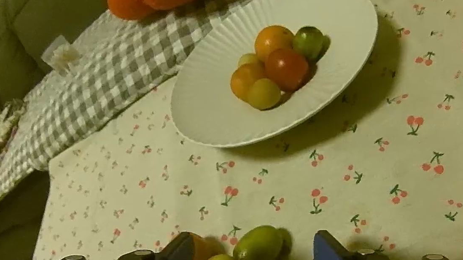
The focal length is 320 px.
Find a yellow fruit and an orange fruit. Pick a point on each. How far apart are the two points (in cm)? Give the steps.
Yellow fruit: at (265, 94), depth ≈ 25.0 cm
Orange fruit: at (274, 37), depth ≈ 27.3 cm
Gap across the image ≈ 6.1 cm
Depth gap = 27.3 - 25.0 = 2.3 cm
Straight-line distance = sqrt(gap across the image^2 + depth gap^2) = sqrt(6.1^2 + 2.3^2) = 6.5 cm
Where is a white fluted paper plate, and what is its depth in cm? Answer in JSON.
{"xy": [208, 115], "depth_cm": 28.3}
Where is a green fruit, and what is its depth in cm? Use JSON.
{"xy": [259, 246], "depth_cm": 19.2}
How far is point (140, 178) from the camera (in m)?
0.33
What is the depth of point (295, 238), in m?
0.20
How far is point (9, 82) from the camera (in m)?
0.92
